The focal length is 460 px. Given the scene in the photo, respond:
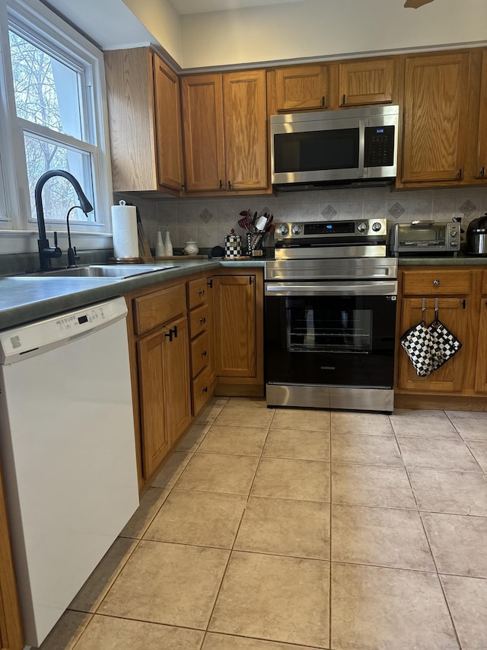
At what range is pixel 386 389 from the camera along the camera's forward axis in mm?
2770

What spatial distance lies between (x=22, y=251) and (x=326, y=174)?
190cm

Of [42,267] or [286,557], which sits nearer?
[286,557]

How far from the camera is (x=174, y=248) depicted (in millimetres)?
3584

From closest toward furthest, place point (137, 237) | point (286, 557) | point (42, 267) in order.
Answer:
point (286, 557)
point (42, 267)
point (137, 237)

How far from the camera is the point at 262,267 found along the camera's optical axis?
288 centimetres

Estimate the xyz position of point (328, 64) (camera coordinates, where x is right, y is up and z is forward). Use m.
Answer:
(0.54, 1.67, 2.93)

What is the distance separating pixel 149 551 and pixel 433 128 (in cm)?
285

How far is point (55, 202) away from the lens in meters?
2.39

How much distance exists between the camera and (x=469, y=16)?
2.76 metres

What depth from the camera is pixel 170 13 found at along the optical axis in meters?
2.88

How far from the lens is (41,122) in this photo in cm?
227

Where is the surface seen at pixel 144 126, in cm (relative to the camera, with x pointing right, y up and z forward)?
(-59, 119, 273)

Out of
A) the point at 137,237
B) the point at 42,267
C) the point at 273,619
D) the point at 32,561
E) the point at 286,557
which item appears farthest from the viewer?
the point at 137,237

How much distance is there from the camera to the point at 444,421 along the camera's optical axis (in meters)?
2.67

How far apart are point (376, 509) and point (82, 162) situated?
7.85 ft

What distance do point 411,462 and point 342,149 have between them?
6.36ft

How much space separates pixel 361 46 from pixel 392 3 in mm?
302

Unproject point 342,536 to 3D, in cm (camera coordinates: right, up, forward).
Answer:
(35, -76, 164)

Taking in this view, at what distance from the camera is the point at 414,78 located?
9.38 feet

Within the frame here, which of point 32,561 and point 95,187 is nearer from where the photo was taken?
point 32,561

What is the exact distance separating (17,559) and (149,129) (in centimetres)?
240

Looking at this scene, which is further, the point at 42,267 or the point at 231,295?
the point at 231,295
